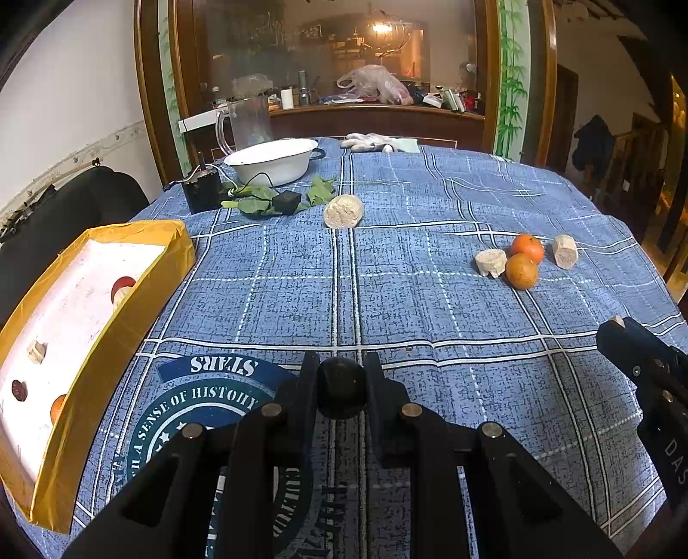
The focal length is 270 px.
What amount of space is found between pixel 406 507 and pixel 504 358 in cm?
11.3

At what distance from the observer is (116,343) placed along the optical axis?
5.44 inches

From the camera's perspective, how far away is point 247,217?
0.30m

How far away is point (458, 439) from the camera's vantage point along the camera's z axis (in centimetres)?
6.4

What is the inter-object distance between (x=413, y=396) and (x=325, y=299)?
9.6 centimetres

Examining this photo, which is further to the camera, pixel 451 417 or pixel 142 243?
pixel 142 243

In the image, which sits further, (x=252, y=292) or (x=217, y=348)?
(x=252, y=292)

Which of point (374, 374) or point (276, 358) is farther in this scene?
point (276, 358)

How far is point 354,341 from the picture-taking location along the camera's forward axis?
16.9 cm

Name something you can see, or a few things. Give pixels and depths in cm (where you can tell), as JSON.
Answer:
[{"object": "yellow box", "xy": [128, 310], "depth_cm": 15.1}, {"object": "black adapter", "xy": [285, 201], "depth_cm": 28.5}, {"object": "dark round fruit", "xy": [341, 394], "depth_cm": 10.0}, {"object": "clear pitcher", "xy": [247, 122]}, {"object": "white bowl", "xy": [275, 161], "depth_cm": 32.3}, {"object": "white glove", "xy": [371, 142], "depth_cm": 51.1}]

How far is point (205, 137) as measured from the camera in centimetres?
87.6

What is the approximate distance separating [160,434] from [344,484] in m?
0.11

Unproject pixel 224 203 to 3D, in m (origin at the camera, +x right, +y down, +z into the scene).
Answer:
(-0.159, -0.118, 0.322)

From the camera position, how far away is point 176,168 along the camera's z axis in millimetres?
1104

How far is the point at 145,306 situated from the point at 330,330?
0.497 ft

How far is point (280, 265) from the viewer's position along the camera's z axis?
9.10 inches

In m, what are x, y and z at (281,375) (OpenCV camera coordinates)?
(-0.037, 0.051, 0.152)

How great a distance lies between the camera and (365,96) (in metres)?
0.77
